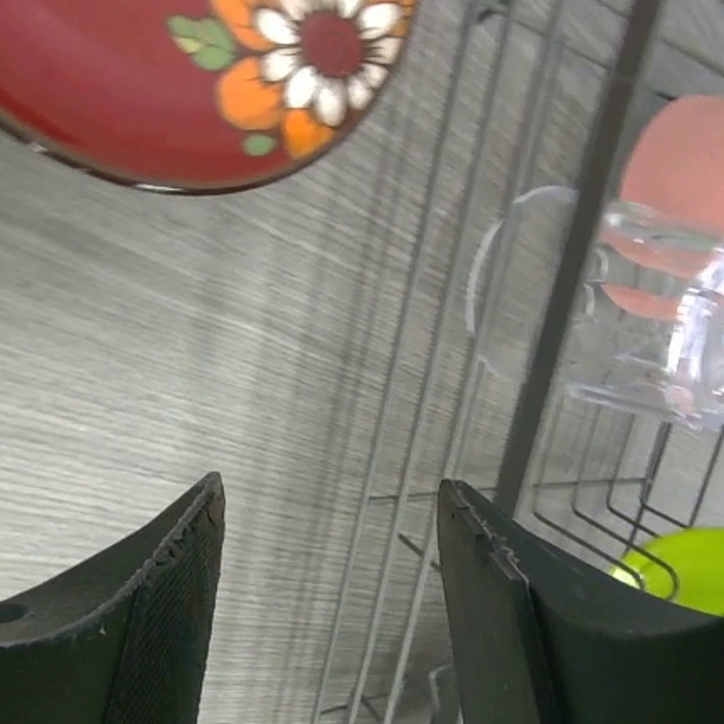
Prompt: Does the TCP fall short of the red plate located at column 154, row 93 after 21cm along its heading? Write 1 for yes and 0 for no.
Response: 0

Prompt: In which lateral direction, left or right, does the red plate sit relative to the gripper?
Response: left

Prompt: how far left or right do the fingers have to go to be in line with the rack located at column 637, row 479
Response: right: 18.5cm

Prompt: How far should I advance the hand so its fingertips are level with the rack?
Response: roughly 14.9cm

